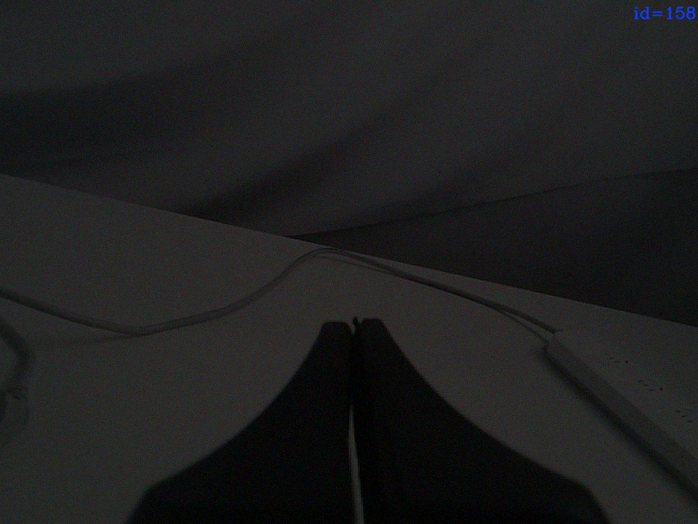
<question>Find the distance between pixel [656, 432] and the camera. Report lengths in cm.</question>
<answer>47.0</answer>
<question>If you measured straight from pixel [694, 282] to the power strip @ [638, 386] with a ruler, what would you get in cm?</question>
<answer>64.1</answer>
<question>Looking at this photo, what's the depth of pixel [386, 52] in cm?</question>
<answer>87.1</answer>
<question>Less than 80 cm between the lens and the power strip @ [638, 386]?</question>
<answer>Yes.</answer>
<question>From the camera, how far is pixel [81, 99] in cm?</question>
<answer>86.7</answer>
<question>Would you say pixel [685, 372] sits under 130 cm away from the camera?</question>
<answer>Yes.</answer>
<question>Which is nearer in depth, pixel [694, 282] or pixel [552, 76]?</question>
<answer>pixel [552, 76]</answer>
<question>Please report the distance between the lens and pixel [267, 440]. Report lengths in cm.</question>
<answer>7.0</answer>
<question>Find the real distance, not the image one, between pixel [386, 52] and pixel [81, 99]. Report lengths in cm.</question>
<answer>49.5</answer>
